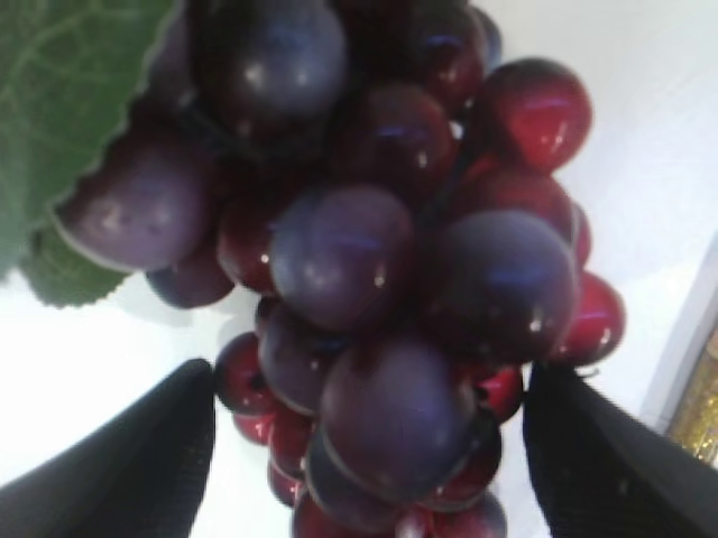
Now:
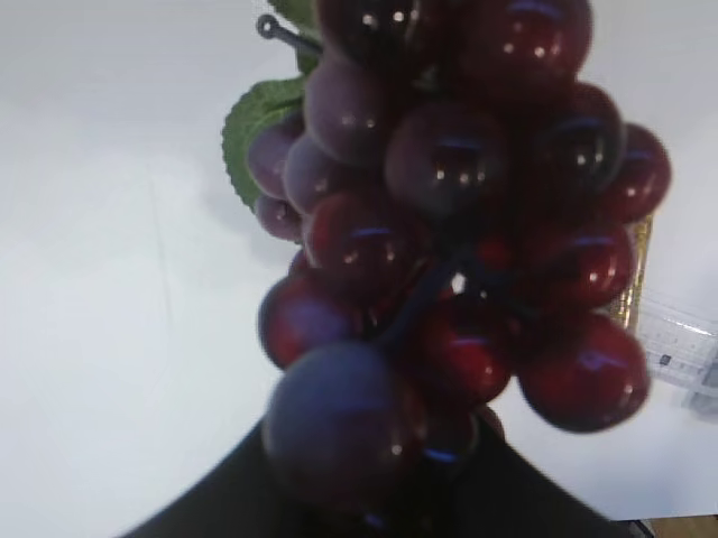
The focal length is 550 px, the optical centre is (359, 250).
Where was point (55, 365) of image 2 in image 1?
out of view
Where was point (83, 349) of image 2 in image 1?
out of view
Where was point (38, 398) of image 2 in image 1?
out of view
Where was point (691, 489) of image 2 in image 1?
out of view
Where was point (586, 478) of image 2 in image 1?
out of view
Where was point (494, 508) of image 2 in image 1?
on the gripper
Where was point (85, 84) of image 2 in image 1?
out of view
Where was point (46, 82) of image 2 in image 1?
out of view
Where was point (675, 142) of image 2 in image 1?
out of view
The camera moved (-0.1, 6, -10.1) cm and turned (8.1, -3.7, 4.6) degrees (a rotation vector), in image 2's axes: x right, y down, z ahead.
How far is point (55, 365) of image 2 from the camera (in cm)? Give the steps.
Match in image 1: out of view, so can't triangulate
Depth ~ 25.4 cm
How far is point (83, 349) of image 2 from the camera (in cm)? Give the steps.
Match in image 1: out of view, so can't triangulate
Depth ~ 25.4 cm
